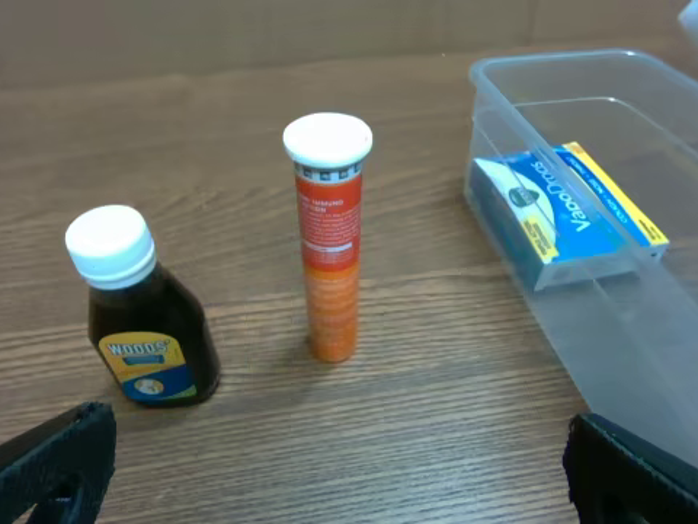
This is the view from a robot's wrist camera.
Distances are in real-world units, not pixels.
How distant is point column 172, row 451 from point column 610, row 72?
Close to 36.7 cm.
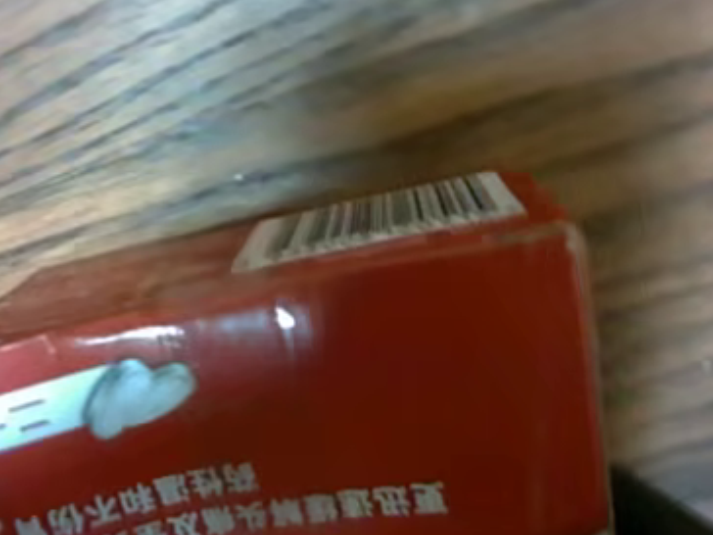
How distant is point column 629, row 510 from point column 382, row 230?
Close to 4.8 cm.
